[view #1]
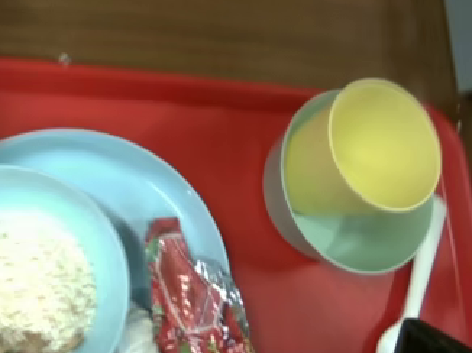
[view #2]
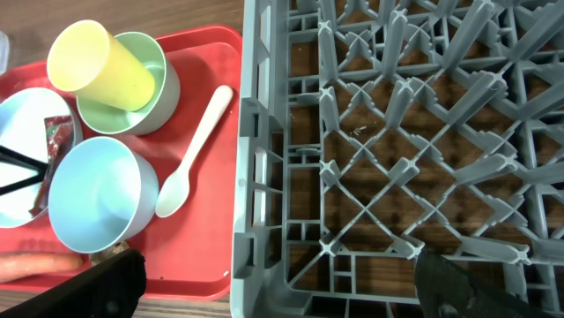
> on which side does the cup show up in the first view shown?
right
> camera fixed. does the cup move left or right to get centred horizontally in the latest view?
right
